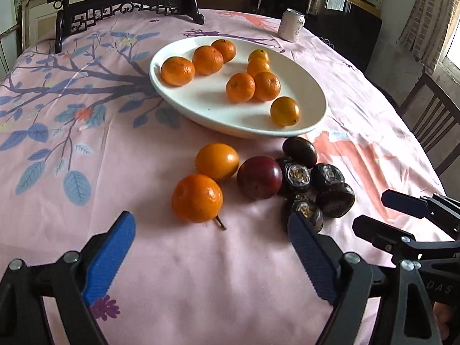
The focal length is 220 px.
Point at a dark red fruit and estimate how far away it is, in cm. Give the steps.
Position in the image: (259, 177)
Edges: (236, 177), (282, 177)
Span in the image = 282 - 236 = 46 px
Physical span ~ 4.0 cm
Depth = focal length * physical span / span in the image = 220 * 4.0 / 46 = 19.1 cm
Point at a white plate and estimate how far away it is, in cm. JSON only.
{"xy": [202, 101], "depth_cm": 27.2}
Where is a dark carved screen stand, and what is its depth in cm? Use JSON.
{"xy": [76, 17], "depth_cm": 38.5}
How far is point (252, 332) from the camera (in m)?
0.116
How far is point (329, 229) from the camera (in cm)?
18.5
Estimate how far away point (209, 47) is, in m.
0.292
